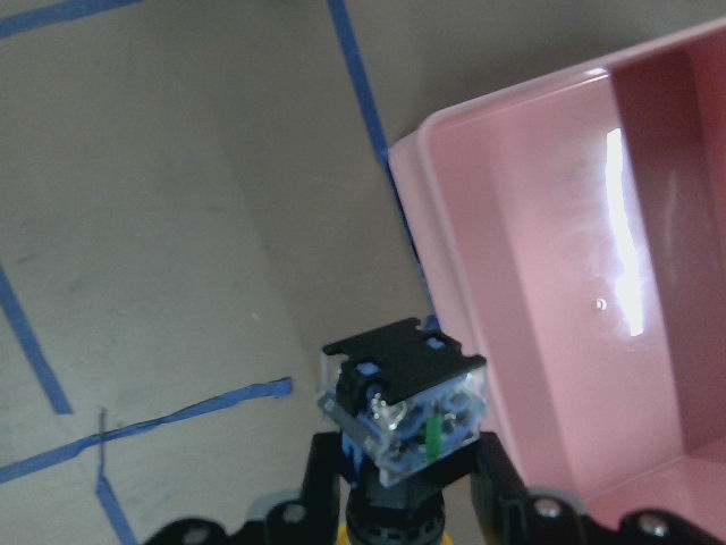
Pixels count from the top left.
(1) Tell me the distance from the viewpoint to the point at (247, 194). Reply in plain English.
Solution: I'd estimate 0.317 m.
(2) What's the depth to the point at (222, 237)? Reply in plain English.
Solution: It's about 0.319 m away.
(3) Find out if the point at (568, 419) is farther than 0.5 m from the camera
(yes/no)
Solution: No.
(4) Guess how far the point at (326, 41) is from the lens. Reply in plain English.
Solution: 0.309 m from the camera.
(5) Judging by depth only, is the point at (9, 342) nearer to the viewer than the point at (568, 236)? (yes/no)
Solution: Yes.
(6) How far are the point at (222, 237) and the point at (568, 419) from each other? Reply in plain English.
Solution: Around 0.277 m.
